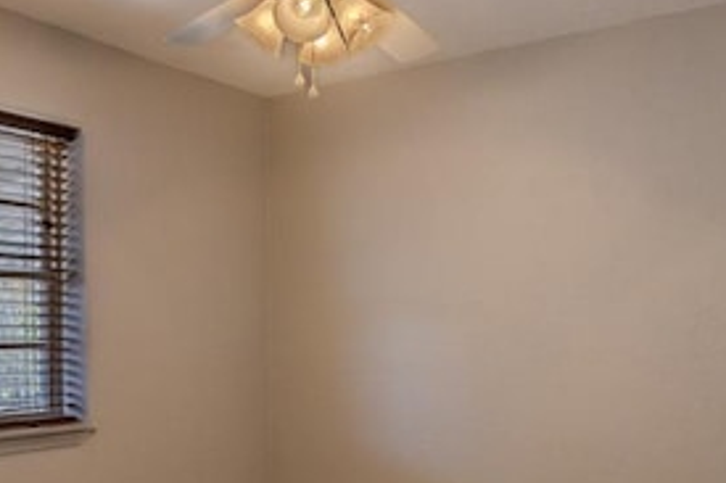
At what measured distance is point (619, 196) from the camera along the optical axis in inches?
122

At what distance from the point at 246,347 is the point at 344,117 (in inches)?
48.5

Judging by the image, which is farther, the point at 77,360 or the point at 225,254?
the point at 225,254

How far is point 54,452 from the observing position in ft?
9.91

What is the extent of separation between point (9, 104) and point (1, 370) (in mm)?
998

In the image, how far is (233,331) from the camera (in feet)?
12.6

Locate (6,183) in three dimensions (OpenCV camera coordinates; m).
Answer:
(-1.35, -0.21, 3.04)

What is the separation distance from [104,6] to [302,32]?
4.33ft

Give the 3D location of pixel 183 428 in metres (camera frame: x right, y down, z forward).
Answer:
(-0.83, 0.87, 3.54)

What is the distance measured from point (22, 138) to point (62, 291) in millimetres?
609

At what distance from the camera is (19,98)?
3063 millimetres

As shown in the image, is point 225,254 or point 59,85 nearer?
point 59,85

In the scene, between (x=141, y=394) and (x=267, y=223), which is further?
(x=267, y=223)

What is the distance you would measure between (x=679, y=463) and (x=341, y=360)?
1.62 metres

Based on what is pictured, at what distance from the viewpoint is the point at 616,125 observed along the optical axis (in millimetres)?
3140

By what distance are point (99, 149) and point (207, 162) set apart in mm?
595

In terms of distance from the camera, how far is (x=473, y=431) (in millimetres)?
3344

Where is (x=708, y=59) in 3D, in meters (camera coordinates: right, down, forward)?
(1.28, -0.66, 2.97)

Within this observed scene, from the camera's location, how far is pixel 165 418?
11.3ft

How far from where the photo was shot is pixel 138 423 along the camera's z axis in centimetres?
334

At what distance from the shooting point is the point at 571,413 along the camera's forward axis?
3.10 m
